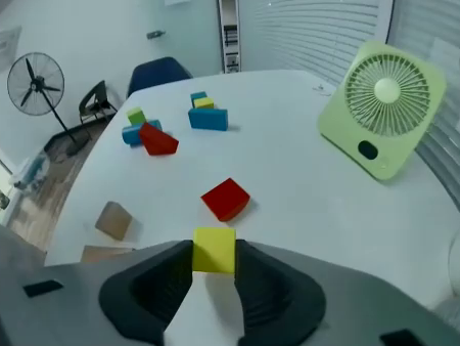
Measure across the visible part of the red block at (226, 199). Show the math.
Physical size ≈ 3.6 cm
Endpoints: (211, 212), (242, 187)
Size in the image = √((242 - 211)² + (212 - 187)²) = 40 px
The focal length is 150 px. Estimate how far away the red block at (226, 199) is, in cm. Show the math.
Distance = focal length · physical size / size in the image = 150 · 3.6 / 40 = 13.5 cm
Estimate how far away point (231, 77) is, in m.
0.427
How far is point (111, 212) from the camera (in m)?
0.129
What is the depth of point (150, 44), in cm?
159.5
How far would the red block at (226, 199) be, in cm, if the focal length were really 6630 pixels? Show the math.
Distance = focal length · physical size / size in the image = 6630 · 3.6 / 40 = 596.7 cm
